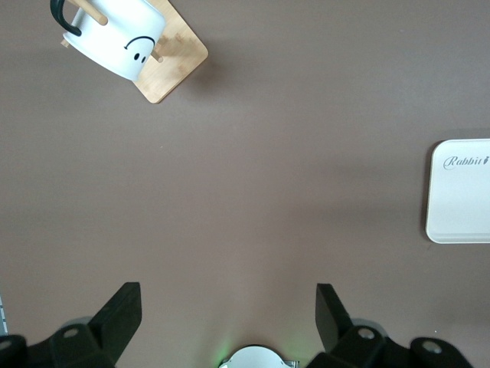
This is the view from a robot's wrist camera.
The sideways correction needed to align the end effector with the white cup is 13.8 cm to the left.
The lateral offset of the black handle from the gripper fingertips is 18.9 cm to the left.
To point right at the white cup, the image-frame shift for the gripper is up.
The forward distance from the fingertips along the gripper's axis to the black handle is 16.7 cm.
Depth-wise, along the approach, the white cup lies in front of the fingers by 19.6 cm.
